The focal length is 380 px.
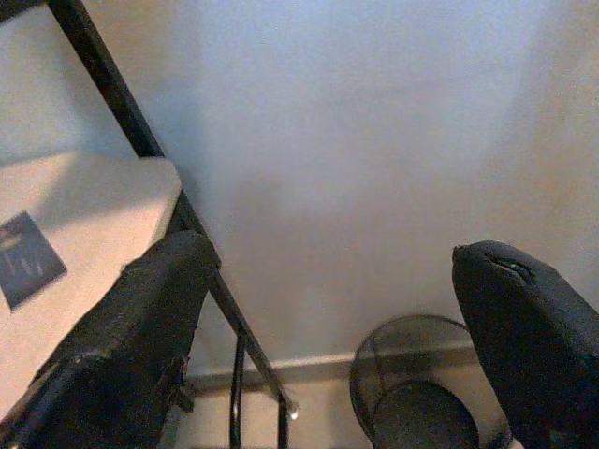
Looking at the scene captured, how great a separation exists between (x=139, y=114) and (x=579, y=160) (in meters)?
0.51

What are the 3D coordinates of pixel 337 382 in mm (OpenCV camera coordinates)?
(82, 347, 859)

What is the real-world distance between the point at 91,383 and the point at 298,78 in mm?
381

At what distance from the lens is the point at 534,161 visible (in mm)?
475

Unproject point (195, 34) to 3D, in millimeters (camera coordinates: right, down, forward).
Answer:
(-98, -178, 359)

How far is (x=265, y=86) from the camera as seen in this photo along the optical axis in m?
0.40

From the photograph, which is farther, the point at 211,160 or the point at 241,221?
the point at 241,221

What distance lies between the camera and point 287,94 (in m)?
0.41

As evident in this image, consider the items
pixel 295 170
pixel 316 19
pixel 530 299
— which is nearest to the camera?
pixel 530 299

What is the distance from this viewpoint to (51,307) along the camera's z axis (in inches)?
12.23

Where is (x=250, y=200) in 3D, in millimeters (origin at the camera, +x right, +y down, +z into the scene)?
(-65, -33, 506)

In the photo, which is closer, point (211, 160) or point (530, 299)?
point (530, 299)

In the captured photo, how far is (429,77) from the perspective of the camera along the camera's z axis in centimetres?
39.7

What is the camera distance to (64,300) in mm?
311

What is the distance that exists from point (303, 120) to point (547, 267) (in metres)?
0.38

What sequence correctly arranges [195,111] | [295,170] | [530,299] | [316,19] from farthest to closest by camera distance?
1. [295,170]
2. [195,111]
3. [316,19]
4. [530,299]

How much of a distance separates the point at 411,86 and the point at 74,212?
1.202 feet

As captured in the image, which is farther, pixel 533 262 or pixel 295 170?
pixel 295 170

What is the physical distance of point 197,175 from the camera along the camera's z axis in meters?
0.47

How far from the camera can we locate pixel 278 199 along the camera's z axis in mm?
507

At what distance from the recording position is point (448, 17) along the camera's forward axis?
35.8 centimetres

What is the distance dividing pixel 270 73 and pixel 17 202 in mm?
309

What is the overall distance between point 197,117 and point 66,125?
0.14 metres
